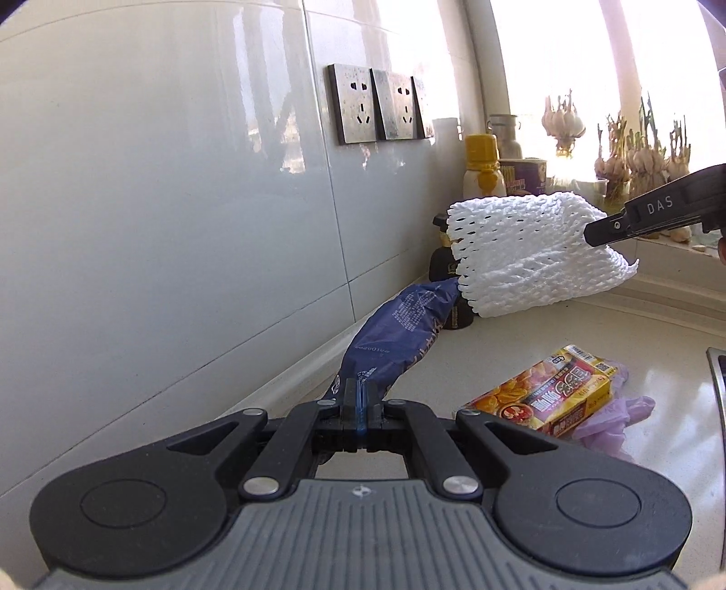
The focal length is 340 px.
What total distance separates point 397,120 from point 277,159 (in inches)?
7.13

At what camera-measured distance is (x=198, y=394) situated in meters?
0.245

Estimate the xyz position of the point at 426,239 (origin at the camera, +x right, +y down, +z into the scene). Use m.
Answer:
(0.091, -0.091, 0.461)

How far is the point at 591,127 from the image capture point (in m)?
0.410

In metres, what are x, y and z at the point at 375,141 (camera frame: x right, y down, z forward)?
(0.016, -0.183, 0.345)

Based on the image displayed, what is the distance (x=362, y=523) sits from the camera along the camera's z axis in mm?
48

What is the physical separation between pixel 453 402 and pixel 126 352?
0.987ft

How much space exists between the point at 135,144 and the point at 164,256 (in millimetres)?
85

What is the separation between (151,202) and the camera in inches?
7.48

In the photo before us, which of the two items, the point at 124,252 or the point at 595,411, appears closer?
the point at 124,252

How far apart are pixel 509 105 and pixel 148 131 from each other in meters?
0.619

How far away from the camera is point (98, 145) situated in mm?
148

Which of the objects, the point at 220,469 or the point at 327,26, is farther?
the point at 327,26

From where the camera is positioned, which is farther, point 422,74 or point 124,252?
point 422,74

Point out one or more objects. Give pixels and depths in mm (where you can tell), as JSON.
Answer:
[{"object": "pale purple plastic bag", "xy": [620, 417], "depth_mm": 219}, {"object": "dark blue plastic wrapper", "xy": [399, 326]}, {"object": "orange-yellow snack box", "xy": [544, 390], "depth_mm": 263}]

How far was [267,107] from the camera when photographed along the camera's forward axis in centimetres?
23.9

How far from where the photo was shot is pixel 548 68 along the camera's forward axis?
436 mm

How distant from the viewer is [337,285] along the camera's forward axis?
347 millimetres
